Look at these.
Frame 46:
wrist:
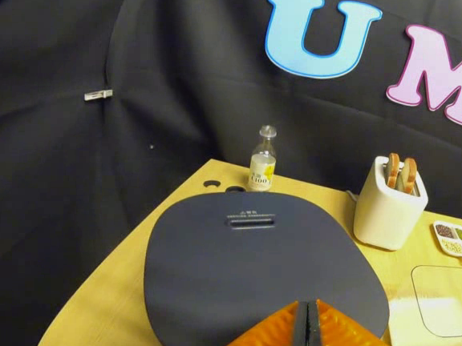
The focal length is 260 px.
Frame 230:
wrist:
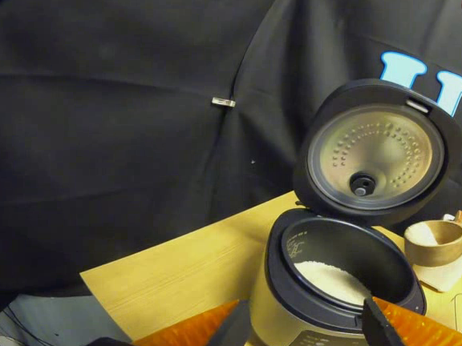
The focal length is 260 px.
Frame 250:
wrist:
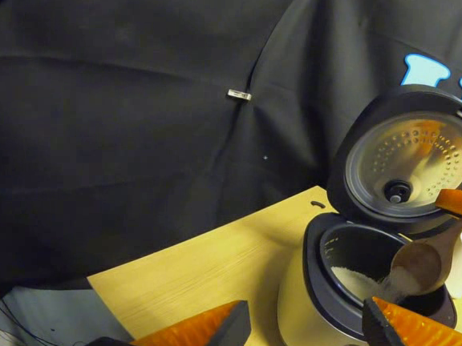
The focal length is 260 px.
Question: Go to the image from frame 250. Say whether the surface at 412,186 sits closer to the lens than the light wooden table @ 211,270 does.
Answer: yes

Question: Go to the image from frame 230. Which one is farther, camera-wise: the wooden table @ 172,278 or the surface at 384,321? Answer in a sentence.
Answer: For the wooden table @ 172,278 versus the surface at 384,321, the deeper object is the wooden table @ 172,278.

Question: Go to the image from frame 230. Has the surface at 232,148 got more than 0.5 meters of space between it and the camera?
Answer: yes

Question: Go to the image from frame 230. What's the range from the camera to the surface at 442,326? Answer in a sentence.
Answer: The z-distance from the camera to the surface at 442,326 is 0.065 meters.

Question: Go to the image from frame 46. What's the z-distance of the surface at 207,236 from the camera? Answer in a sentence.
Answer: The surface at 207,236 has a depth from the camera of 0.245 meters.

